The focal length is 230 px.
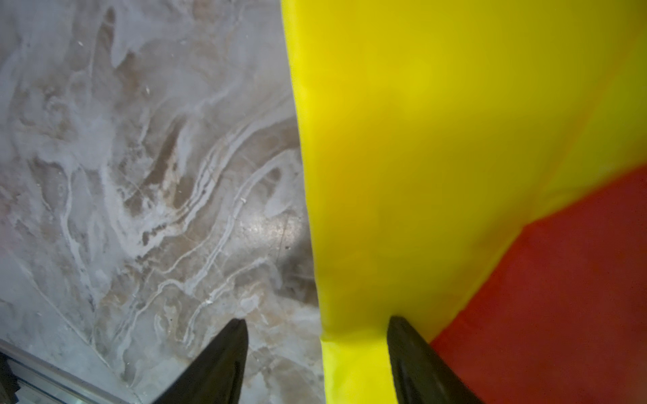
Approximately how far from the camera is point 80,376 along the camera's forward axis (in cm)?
20.8

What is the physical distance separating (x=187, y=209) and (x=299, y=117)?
7.4 centimetres

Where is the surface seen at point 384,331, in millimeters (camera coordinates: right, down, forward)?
(28, 52, 97)

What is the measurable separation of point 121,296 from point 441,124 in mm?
206

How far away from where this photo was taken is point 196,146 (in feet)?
0.333

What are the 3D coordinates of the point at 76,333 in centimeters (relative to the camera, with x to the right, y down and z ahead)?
(-20.0, 10.2, 18.7)

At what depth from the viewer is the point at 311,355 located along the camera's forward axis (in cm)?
11.6

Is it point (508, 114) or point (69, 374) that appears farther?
point (69, 374)

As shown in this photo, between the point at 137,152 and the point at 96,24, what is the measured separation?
52mm

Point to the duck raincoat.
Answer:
(420, 140)

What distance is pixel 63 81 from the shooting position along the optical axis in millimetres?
114

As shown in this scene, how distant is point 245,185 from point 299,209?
2.6 cm

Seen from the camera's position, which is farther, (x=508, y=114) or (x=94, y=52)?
(x=94, y=52)

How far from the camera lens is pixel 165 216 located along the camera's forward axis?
119 millimetres

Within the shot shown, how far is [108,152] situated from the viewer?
119 mm

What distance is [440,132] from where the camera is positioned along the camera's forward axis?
7.1cm

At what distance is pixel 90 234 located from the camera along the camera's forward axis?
0.143m

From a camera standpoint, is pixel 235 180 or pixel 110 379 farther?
pixel 110 379
